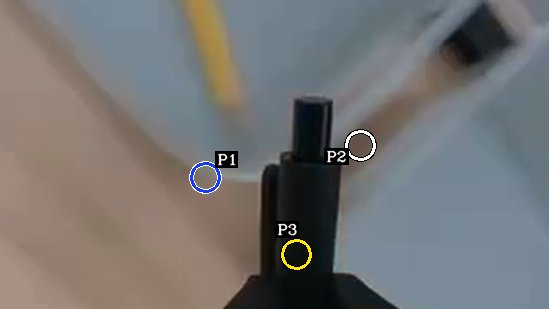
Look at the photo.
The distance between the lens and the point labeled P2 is 25 centimetres.
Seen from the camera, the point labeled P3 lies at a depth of 10 centimetres.
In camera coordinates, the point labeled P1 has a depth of 24 centimetres.
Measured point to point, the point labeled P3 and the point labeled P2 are 16 centimetres apart.
